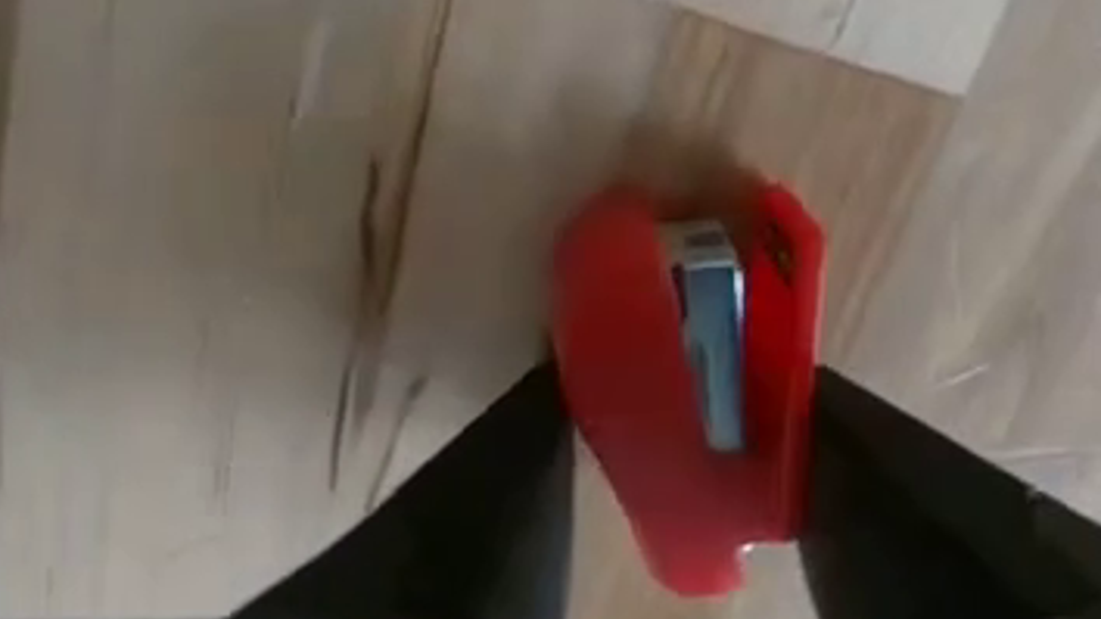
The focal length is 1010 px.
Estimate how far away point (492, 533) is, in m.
0.069
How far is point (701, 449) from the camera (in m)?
0.093
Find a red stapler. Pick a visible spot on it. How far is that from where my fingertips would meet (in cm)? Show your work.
Where the fingertips would meet: pixel (694, 402), depth ≈ 10.9 cm
Red stapler: pixel (679, 393), depth ≈ 9.2 cm
Ahead = object depth - fingertip depth = 9.2 - 10.9 = -1.7 cm
Right of the fingertips ≈ -0.3 cm
Down from the fingertips ≈ -0.4 cm
Distance = √(ahead² + right² + down²) = √((-1.7)² + (-0.3)² + (-0.4)²) = 1.8 cm
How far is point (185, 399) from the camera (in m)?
0.105
